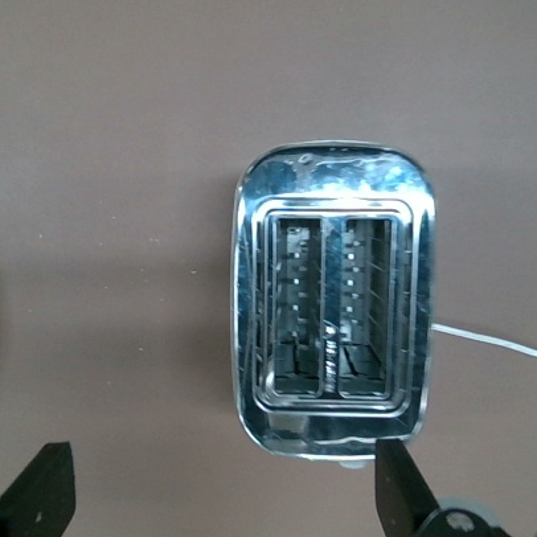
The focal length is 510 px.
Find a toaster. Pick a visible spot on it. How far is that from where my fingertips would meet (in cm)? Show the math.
Where the fingertips would meet: at (224, 449), depth: about 16.4 cm
Toaster: at (336, 300), depth: about 39.6 cm
Forward = object depth - fingertip depth = 39.6 - 16.4 = 23.2 cm
Right of the fingertips: about 7.1 cm
Down from the fingertips: about -3.0 cm
Distance = sqrt(forward^2 + right^2 + down^2) = sqrt(23.2^2 + 7.1^2 + (-3.0)^2) = 24.4 cm
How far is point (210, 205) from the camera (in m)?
0.570
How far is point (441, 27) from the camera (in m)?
0.535
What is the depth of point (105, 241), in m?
0.583
